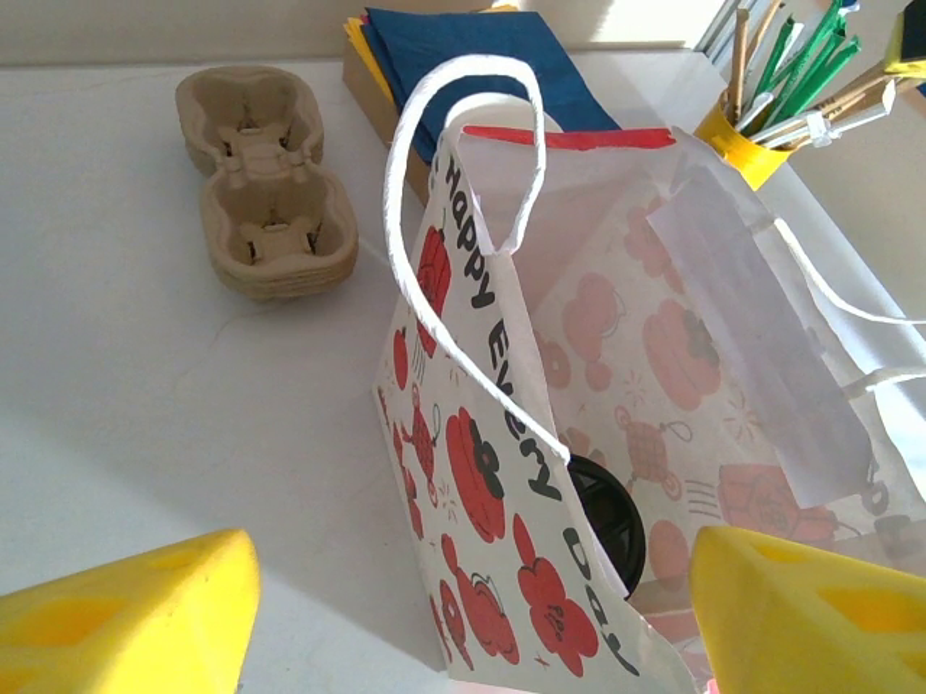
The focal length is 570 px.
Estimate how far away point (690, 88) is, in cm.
76.8
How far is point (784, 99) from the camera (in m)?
0.540
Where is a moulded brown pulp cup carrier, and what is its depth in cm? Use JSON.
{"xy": [278, 216], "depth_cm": 45.0}
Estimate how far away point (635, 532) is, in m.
0.298
